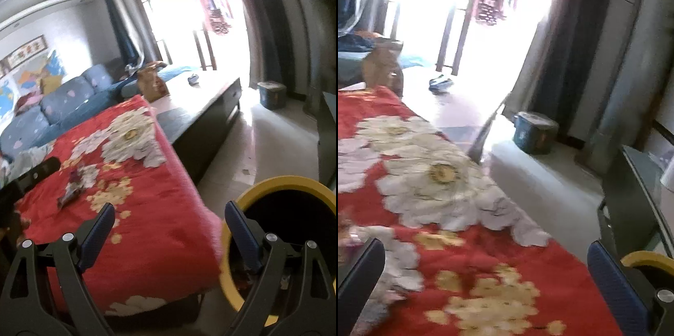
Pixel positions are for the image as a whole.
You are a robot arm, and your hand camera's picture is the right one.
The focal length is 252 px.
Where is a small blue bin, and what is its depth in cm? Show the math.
Position in the image: (533, 132)
Edge pixels: (514, 130), (555, 138)
Size in pixels = sqrt((555 - 514)^2 + (138 - 130)^2) = 42 px
Physical size ≈ 32.3 cm
Depth = focal length * physical size / size in pixels = 252 * 32.3 / 42 = 193.8 cm
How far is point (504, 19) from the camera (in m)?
2.54
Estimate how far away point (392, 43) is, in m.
0.88
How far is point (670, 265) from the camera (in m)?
0.38
